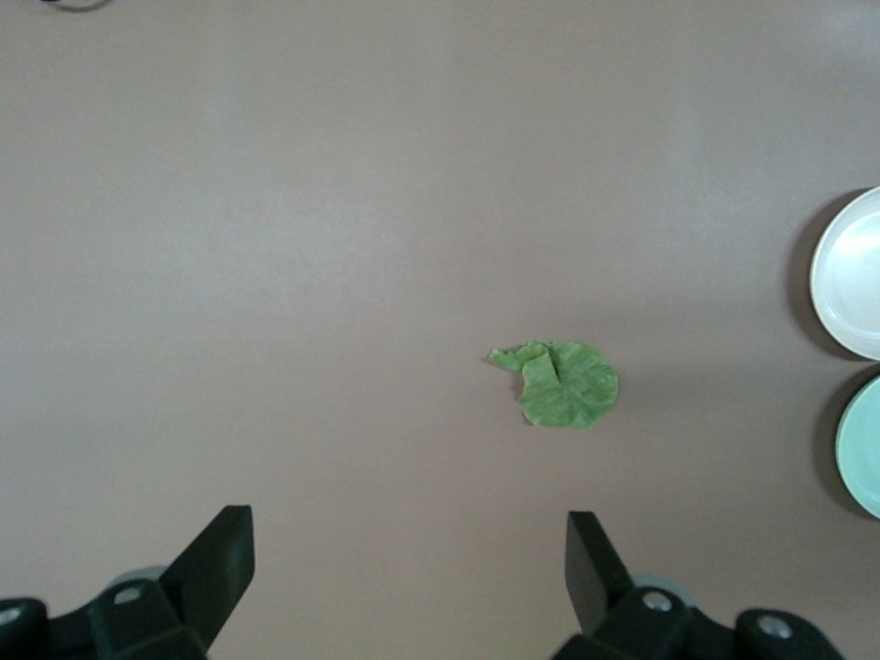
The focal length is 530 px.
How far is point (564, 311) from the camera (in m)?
0.620
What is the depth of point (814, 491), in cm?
63.7
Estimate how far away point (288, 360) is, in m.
0.634
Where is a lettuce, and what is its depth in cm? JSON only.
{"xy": [563, 384], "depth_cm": 62.5}
